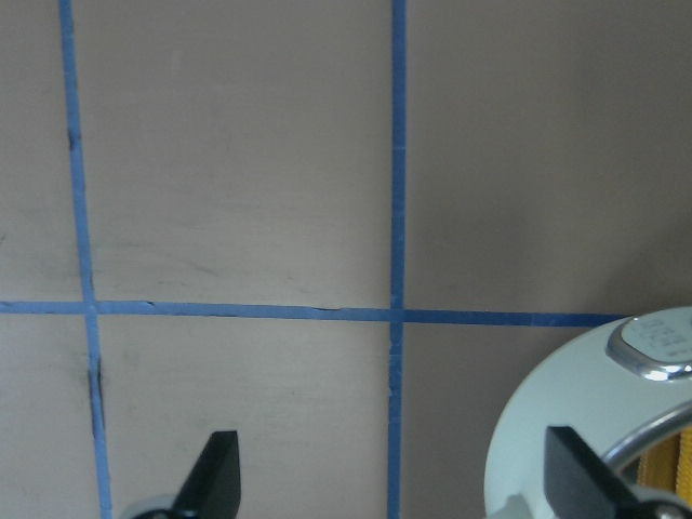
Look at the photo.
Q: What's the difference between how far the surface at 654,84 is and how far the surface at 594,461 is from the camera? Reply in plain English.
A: My estimate is 207 mm.
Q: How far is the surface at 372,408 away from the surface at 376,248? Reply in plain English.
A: I'd say 123 mm.
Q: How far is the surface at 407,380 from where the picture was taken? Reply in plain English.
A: 376 mm, roughly.
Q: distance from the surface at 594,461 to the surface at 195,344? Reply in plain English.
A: Roughly 321 mm in a straight line.
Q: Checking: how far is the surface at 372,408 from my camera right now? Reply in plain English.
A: Looks like 382 mm.
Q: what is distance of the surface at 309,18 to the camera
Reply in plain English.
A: That's 345 mm.
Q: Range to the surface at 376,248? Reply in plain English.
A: Estimated at 364 mm.
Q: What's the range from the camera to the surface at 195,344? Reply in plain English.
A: Roughly 388 mm from the viewpoint.
